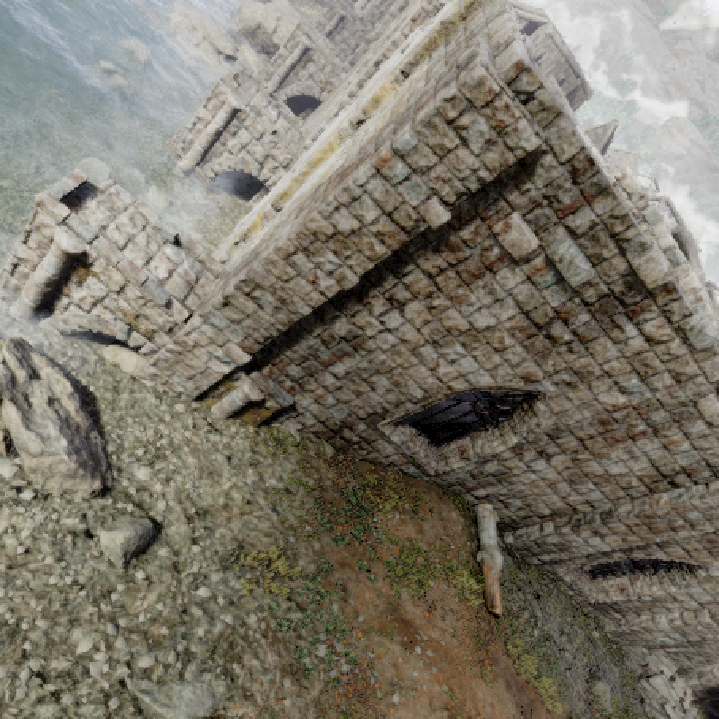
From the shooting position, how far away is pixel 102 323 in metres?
10.1

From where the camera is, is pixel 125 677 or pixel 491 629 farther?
pixel 491 629

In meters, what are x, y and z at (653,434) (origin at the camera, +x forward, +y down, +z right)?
(10.54, 1.52, 5.74)

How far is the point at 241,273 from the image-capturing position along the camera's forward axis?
915cm

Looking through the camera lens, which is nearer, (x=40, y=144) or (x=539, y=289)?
(x=539, y=289)

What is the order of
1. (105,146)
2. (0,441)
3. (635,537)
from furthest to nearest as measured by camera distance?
(105,146) → (635,537) → (0,441)

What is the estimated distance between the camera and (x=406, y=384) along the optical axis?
10397 mm

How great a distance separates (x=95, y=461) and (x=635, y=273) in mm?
9608

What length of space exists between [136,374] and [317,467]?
4581 mm

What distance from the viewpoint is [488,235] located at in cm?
822

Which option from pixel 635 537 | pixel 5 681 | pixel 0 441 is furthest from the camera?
pixel 635 537

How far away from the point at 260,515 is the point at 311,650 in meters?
2.65

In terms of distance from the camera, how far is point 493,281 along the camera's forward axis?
8.73 metres

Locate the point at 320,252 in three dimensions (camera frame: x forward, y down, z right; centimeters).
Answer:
(838, -173, -67)

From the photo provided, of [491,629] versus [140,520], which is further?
[491,629]

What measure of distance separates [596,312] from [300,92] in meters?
21.1

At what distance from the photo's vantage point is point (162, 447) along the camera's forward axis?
10.0 m

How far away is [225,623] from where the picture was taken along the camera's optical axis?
8.36 meters

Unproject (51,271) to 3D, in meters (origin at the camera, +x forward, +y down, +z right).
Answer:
(9.30, -1.68, -5.93)

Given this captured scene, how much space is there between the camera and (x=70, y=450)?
821 centimetres

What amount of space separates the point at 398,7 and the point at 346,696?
83.1 feet

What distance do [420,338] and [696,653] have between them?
15.1 m

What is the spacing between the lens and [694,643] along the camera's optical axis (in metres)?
16.2
